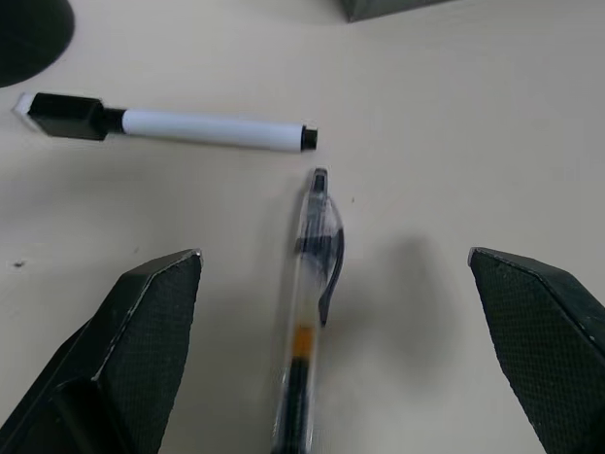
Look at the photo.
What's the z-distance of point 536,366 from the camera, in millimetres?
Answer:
73 mm
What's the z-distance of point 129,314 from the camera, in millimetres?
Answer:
64 mm
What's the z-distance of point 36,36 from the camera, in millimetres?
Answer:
158 mm
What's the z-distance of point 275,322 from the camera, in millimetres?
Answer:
120 mm
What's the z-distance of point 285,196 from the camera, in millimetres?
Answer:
139 mm
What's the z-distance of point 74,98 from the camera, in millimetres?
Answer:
146 mm
